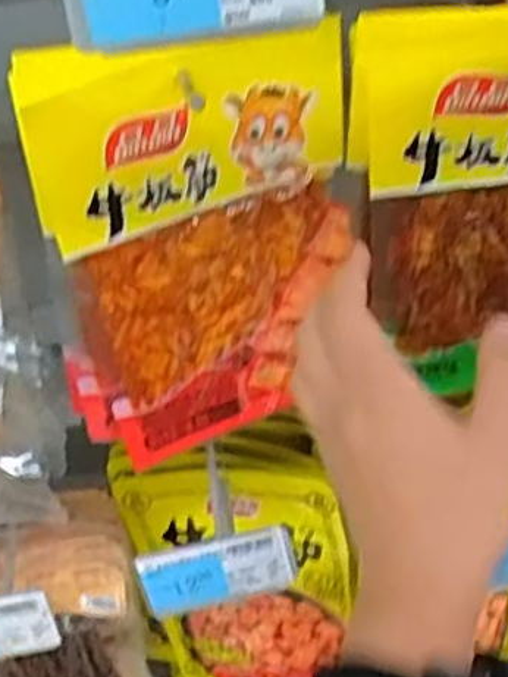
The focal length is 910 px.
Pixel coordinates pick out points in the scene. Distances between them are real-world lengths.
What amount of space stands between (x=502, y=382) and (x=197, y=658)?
1.661 ft

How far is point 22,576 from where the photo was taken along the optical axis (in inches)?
23.85

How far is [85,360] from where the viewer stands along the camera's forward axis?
1.665 ft

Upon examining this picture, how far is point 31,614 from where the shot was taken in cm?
47.7

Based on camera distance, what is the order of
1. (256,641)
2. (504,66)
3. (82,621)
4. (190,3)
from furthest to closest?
(256,641), (82,621), (504,66), (190,3)

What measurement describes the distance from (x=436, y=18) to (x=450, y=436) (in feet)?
0.664

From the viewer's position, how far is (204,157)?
44.4 cm

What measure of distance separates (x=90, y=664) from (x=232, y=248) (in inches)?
14.14

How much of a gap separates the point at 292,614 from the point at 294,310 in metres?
0.316

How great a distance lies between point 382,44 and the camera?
433 millimetres

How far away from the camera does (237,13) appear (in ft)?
1.050

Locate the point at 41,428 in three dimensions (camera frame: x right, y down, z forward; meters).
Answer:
(-0.123, 0.052, 0.529)

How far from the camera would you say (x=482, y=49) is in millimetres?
443

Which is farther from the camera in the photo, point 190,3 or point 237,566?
point 237,566

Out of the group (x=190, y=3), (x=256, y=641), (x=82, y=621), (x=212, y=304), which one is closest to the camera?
(x=190, y=3)

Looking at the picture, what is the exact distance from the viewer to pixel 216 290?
481 millimetres

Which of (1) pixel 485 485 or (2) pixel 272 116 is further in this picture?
(2) pixel 272 116

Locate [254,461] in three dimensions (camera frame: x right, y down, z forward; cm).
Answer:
(0.1, 8.9, 65.3)

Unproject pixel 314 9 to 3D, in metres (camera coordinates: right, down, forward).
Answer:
(0.021, -0.111, 0.322)

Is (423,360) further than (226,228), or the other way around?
(423,360)

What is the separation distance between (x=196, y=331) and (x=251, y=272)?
4.3 centimetres

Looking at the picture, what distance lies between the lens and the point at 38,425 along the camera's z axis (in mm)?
527

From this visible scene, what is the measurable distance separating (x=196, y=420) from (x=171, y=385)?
3.0 cm
